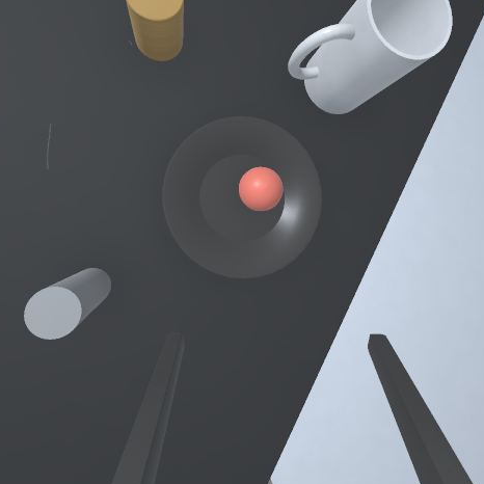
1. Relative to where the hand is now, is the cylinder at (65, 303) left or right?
left
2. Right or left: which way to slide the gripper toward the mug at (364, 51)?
right
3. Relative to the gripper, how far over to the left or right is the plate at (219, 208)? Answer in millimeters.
left by 38 mm
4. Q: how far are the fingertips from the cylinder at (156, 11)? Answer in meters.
approximately 0.242 m
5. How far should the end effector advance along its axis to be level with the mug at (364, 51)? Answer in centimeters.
approximately 17.4 cm
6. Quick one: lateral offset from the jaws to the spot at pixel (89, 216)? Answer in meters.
left by 0.149 m
